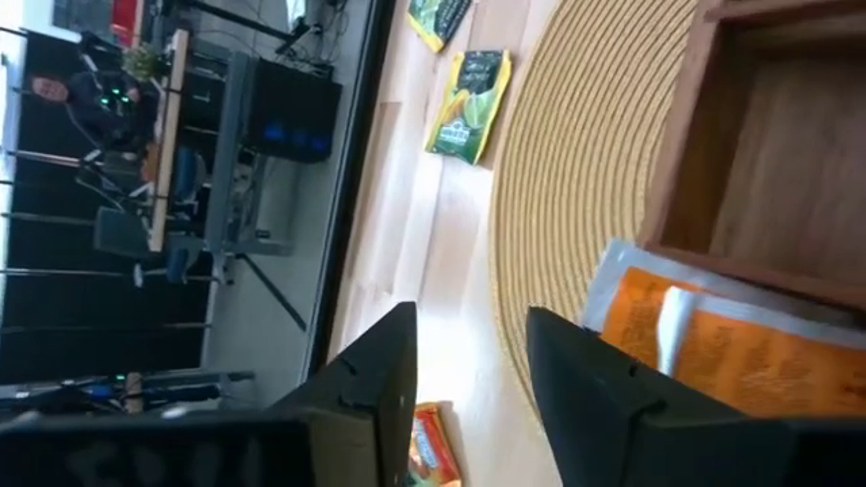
What side-to-side motion aligns the claw with the orange tea sachet seen at x=731, y=344? In mm, please.

76 right

How big a vertical shift, in the gripper's own frame, aims the gripper at the orange tea sachet seen at x=731, y=344? In mm, please.

15 down

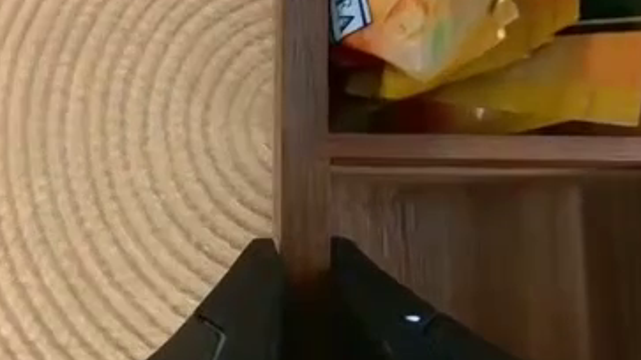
How big a vertical shift, in the gripper's own frame, aims the gripper at the long dark wooden box seen at x=302, y=179? In mm, please.

21 up

